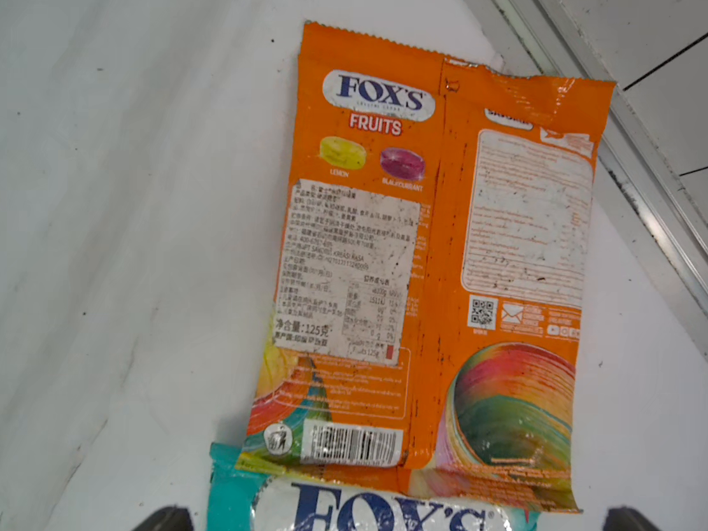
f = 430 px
* **object width the orange candy bag (cm):** 12.4
